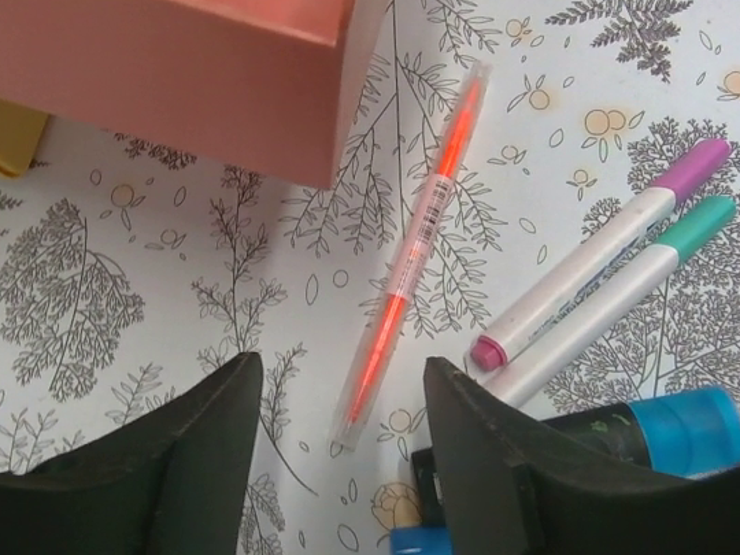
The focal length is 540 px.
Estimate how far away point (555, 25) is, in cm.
22.0
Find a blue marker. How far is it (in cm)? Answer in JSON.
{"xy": [666, 433], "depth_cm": 16.9}
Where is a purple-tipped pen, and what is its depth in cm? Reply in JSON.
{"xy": [598, 256], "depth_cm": 18.9}
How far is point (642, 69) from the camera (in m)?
0.215
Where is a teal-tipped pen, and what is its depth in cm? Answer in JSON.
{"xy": [618, 304], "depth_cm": 18.7}
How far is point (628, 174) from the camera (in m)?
0.205
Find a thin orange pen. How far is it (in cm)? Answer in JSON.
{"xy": [420, 243], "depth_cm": 18.9}
